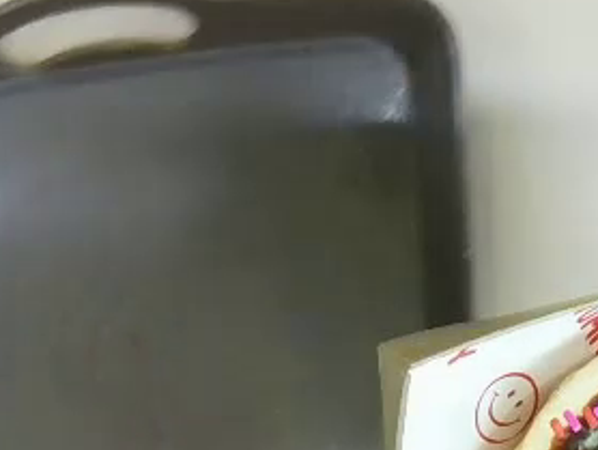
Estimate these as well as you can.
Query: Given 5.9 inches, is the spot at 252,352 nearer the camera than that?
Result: no
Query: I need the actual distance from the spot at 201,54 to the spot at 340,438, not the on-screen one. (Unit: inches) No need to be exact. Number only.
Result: 7
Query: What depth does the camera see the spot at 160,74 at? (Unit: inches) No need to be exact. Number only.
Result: 13
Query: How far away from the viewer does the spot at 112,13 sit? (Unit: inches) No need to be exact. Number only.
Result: 12
